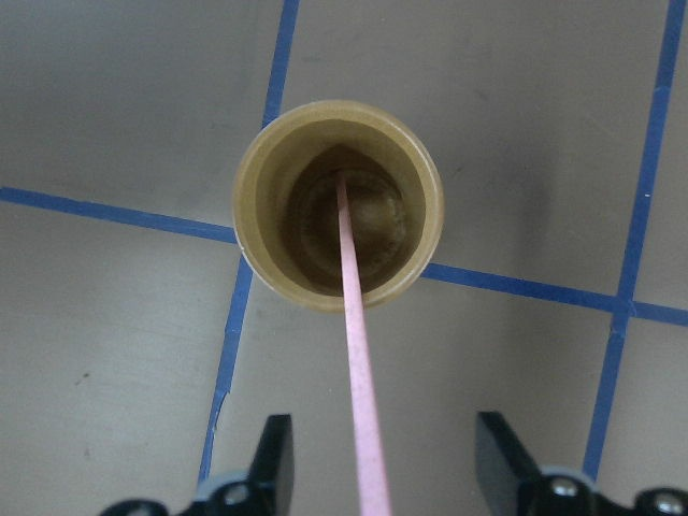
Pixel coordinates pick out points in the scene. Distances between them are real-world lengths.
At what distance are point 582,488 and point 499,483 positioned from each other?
0.02 m

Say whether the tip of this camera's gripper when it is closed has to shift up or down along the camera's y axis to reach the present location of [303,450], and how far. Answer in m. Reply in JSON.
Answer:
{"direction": "down", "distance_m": 0.068}

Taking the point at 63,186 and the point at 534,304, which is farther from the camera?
the point at 63,186

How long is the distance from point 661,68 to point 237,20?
27.0 cm

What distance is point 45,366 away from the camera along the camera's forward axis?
0.33m

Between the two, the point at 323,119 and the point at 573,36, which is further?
the point at 573,36

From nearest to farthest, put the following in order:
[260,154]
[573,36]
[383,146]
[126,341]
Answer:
[260,154]
[383,146]
[573,36]
[126,341]

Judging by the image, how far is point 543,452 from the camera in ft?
1.03

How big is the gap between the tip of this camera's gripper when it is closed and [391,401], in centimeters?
16.3

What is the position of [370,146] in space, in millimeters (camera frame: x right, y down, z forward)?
(10, -52, 238)

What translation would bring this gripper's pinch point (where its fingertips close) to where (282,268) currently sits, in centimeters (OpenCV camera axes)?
(-4.0, -5.4, 5.0)

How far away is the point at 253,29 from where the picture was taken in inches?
12.71

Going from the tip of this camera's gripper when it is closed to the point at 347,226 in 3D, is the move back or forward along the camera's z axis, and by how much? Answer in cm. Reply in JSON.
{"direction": "forward", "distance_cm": 7.5}

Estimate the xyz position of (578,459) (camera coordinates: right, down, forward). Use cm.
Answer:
(14.4, 12.9, 31.1)

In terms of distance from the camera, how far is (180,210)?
1.074ft

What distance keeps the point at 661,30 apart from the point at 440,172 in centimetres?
16.2

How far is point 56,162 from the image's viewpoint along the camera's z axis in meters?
0.33

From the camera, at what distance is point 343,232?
0.753 ft

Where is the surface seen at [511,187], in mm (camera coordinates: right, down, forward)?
(101, -42, 313)

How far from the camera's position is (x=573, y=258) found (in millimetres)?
310

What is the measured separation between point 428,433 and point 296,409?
86 millimetres

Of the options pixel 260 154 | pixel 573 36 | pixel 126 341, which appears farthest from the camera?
pixel 126 341

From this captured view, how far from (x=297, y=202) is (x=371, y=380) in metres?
0.15

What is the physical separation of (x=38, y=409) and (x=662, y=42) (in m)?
0.47

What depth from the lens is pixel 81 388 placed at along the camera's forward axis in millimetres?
333

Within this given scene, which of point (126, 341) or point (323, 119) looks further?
point (126, 341)

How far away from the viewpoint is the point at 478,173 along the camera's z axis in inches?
12.35
